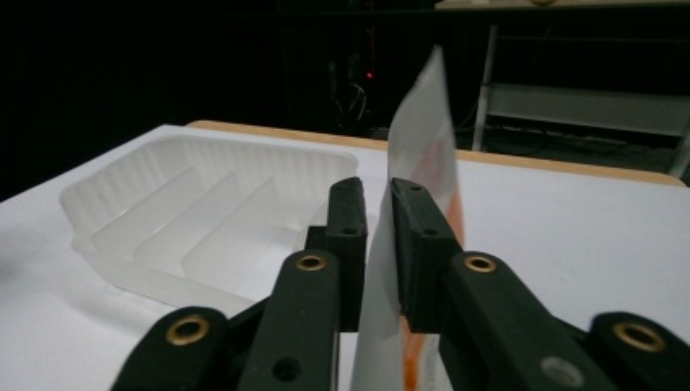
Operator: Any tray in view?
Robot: yep
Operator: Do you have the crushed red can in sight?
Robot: nope
